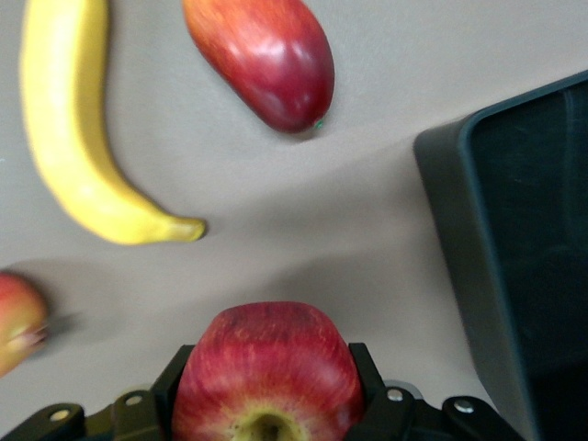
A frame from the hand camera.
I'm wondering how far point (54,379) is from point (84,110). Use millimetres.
226 mm
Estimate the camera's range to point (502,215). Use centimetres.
26.5 cm
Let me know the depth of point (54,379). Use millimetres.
297 mm
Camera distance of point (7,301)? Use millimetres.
244 mm
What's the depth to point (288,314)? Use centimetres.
14.4 cm
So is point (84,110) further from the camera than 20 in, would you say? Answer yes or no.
no
